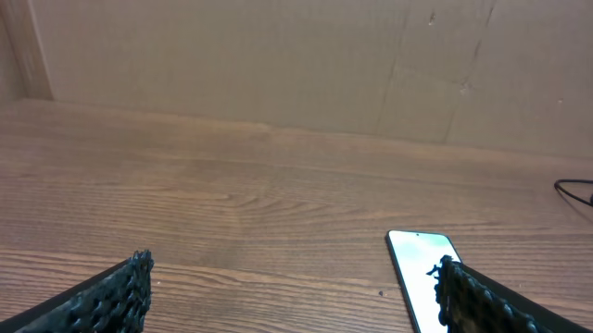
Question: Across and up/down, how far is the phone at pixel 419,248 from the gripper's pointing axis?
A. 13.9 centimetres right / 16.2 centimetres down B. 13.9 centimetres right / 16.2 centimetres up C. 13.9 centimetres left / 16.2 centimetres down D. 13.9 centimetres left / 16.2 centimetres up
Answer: A

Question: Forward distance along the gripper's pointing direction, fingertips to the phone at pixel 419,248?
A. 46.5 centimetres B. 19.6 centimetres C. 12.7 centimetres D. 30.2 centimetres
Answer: B

